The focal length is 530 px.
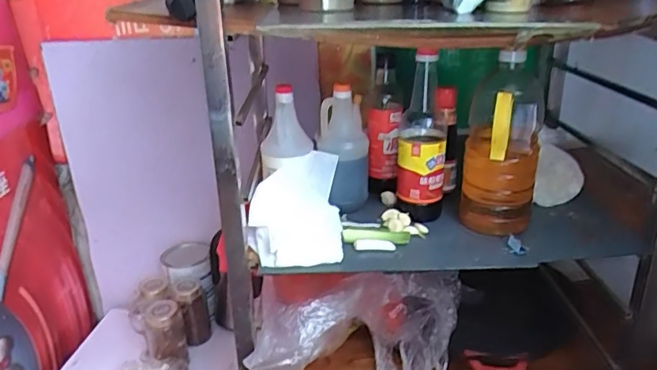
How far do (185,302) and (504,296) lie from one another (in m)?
0.691

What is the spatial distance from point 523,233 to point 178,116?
31.65 inches

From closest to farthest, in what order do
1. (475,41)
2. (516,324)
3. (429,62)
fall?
1. (475,41)
2. (429,62)
3. (516,324)

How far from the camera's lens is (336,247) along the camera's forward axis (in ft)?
2.859

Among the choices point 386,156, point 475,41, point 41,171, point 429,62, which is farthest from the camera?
point 41,171

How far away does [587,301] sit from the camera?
3.357 feet

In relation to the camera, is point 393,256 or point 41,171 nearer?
point 393,256

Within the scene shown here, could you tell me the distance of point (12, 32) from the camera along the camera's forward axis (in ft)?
3.775

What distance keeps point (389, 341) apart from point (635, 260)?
1.424ft

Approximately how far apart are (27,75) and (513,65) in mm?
1046

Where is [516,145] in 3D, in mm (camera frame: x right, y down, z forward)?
(268, -57, 761)

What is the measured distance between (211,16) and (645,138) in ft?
2.575

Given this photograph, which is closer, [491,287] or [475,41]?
[475,41]

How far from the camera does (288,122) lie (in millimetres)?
872

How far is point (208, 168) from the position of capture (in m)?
1.248

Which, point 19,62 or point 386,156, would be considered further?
point 19,62

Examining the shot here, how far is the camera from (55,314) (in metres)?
1.252

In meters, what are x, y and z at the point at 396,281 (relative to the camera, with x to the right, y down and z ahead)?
(0.112, 0.157, 0.869)

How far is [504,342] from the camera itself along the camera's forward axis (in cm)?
110.2

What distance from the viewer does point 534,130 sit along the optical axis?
2.431 ft

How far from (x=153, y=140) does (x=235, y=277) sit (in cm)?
60.9

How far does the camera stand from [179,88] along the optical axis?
1.210m

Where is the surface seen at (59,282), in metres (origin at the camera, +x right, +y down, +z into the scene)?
(-0.641, 0.233, 1.269)
